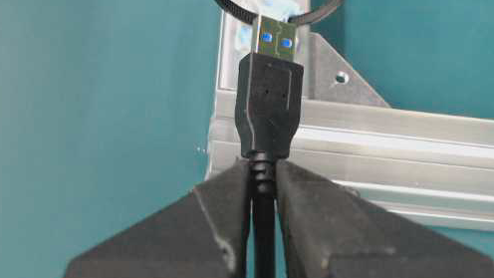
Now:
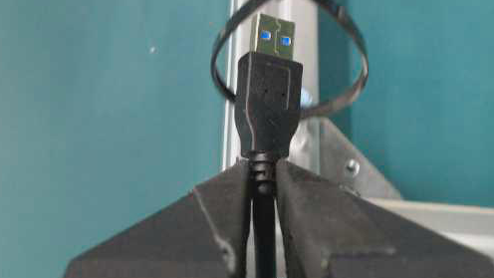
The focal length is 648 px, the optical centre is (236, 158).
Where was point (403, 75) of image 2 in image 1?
[398, 4]
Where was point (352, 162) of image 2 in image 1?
[341, 74]
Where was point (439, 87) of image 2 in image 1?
[433, 16]
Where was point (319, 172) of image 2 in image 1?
[308, 81]
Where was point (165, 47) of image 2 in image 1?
out of view
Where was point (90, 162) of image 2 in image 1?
[86, 76]
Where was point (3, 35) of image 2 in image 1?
out of view
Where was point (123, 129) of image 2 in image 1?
[119, 46]
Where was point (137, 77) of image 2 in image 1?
out of view
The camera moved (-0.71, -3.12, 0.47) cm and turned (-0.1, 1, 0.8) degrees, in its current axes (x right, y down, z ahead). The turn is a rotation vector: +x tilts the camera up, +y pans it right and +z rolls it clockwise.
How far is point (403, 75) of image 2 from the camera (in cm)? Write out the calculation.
Same point in image 1: (398, 4)
Lens distortion: small
Without the rotation = (398, 4) rotated by (0.1, -1, -0.8) degrees = (384, 1)
Parallax in y = 1 - 75 = -74 px
Pixels from centre = 1 - 158 = -157 px
Depth = (focal length * move down - pixels from centre * move ahead) / parallax = (648 * (-3.12) - (-157) * 0.47) / (-74) = (-2021.76 - (-73.79)) / (-74) = -1947.97 / (-74) = 26.3 cm
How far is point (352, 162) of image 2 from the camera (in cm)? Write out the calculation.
Same point in image 1: (341, 74)
Lens distortion: small
Without the rotation = (341, 74) rotated by (0.1, -1, -0.8) degrees = (328, 72)
Parallax in y = 72 - 162 = -90 px
Pixels from centre = 72 - 158 = -86 px
Depth = (focal length * move down - pixels from centre * move ahead) / parallax = (648 * (-3.12) - (-86) * 0.47) / (-90) = (-2021.76 - (-40.42)) / (-90) = -1981.34 / (-90) = 22.0 cm
